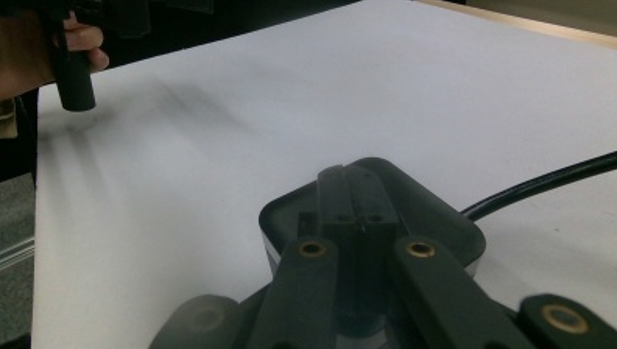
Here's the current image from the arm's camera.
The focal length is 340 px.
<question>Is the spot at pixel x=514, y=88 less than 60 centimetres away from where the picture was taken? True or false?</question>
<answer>true</answer>
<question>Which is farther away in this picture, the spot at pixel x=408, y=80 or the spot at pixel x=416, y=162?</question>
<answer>the spot at pixel x=408, y=80</answer>
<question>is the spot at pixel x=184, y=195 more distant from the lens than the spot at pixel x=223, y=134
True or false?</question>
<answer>false</answer>
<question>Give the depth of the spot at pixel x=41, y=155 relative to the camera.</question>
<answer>27.9 centimetres</answer>
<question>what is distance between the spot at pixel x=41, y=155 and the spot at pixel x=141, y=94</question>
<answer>10.5 centimetres</answer>
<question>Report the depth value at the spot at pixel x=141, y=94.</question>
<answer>34.5 centimetres</answer>
